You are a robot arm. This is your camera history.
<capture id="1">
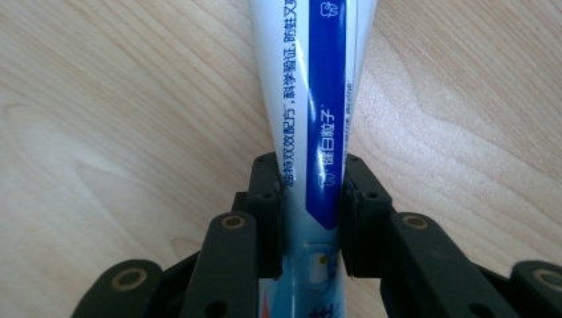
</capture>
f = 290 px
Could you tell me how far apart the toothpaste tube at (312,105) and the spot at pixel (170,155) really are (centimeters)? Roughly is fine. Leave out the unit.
8
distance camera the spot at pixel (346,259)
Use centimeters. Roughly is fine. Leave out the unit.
8
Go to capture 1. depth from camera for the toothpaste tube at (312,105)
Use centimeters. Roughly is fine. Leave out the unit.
8
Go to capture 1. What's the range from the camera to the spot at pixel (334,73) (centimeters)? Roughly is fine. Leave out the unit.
8
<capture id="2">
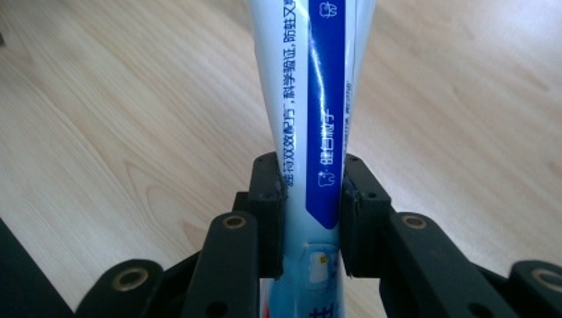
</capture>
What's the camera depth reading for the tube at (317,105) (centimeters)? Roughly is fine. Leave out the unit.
8
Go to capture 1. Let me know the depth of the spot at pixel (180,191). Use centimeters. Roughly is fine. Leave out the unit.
13
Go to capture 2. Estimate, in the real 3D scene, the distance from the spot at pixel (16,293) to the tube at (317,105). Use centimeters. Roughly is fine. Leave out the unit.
27
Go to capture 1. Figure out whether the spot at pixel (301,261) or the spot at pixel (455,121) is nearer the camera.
spot at pixel (301,261)
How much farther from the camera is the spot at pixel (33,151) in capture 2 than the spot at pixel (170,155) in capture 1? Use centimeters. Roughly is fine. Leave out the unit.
11
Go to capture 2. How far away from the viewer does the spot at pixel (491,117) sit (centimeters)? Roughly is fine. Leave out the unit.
23
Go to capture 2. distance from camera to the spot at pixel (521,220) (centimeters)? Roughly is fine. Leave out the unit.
21
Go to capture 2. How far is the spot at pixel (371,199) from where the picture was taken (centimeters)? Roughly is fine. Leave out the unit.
7
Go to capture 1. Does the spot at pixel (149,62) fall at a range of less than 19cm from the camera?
yes
